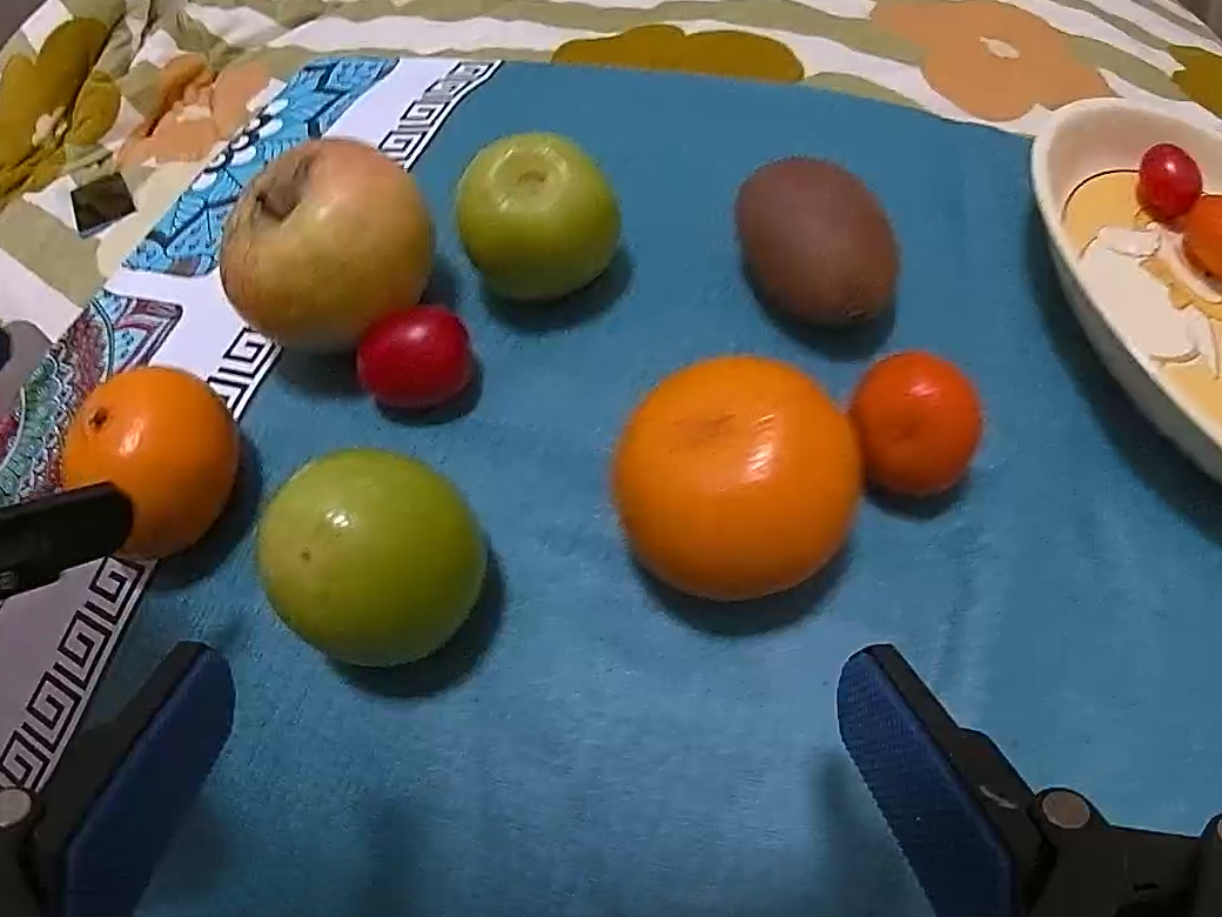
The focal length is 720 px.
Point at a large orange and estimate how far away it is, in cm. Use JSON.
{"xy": [734, 466], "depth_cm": 14.6}
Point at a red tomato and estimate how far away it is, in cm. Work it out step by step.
Pixel: (414, 354)
Endpoints: (357, 373), (468, 345)
Apparent size = √((468 − 357)² + (373 − 345)²) = 114 px
Real size ≈ 3.5 cm
Distance = focal length × real size / apparent size = 720 × 3.5 / 114 = 22.1 cm
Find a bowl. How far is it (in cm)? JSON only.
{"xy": [1093, 136], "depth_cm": 20.7}
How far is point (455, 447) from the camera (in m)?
0.22
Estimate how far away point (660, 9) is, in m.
0.70
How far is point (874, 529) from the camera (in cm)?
17.6
